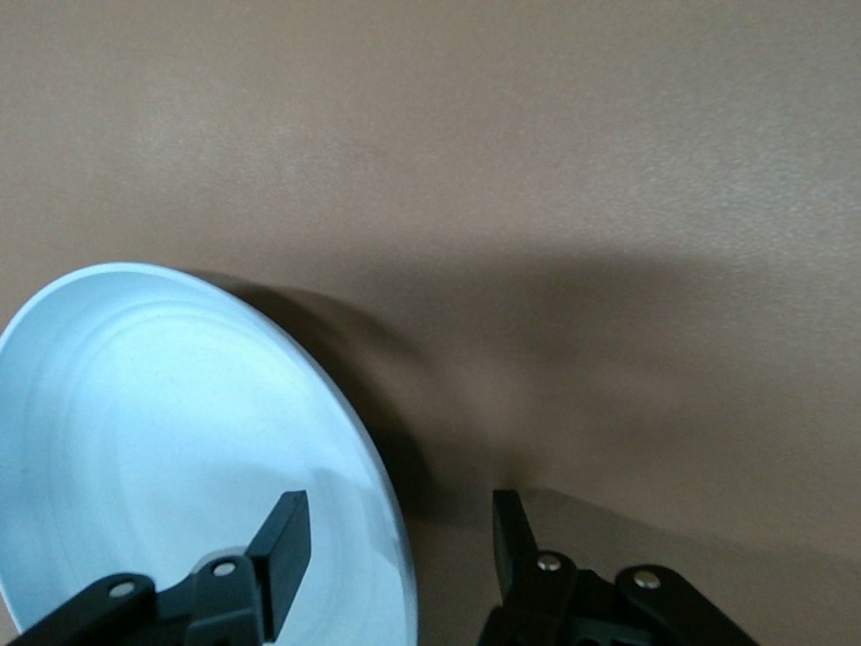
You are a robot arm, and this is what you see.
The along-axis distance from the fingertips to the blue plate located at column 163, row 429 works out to 0.05 metres.
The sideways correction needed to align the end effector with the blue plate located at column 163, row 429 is 0.10 metres left.
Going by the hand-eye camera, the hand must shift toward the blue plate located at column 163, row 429 up.
